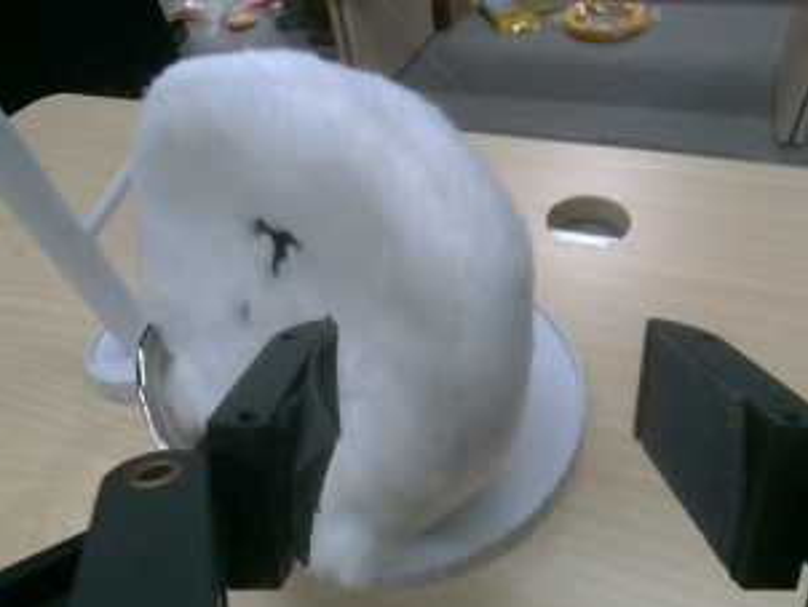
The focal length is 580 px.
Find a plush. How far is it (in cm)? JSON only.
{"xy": [338, 268], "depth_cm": 14.1}
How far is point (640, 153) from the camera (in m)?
0.398
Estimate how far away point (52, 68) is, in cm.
103.7
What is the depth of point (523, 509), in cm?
22.4
